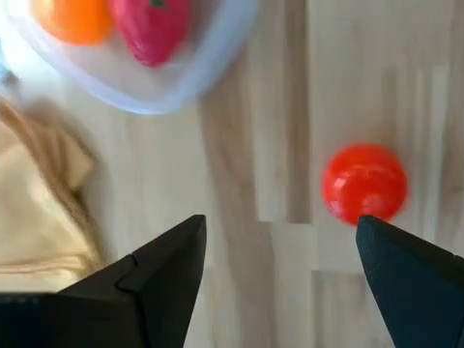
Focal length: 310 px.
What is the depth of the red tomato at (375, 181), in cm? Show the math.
Real size ≈ 5.1 cm
Endpoints: (322, 188), (406, 178)
Size in the image = √((406 - 322)² + (188 - 178)²) = 85 px
Depth = focal length × real size / size in the image = 310 × 5.1 / 85 = 18.6 cm
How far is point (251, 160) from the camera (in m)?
0.241
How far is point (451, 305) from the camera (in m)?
0.064
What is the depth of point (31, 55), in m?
0.273
